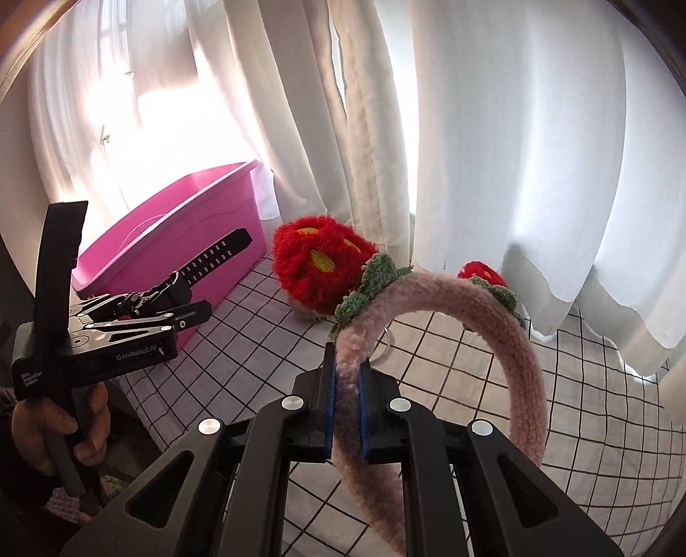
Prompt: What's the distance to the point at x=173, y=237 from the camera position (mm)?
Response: Close to 294 millimeters.

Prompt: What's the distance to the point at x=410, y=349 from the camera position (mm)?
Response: Close to 305 millimeters.

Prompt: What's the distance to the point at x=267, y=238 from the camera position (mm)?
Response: Close to 509 millimeters.

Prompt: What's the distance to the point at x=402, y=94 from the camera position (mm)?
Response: Close to 266 millimeters.

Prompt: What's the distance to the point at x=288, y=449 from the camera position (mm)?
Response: Close to 64 millimeters.

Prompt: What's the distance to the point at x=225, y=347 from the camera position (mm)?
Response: Close to 352 millimeters.

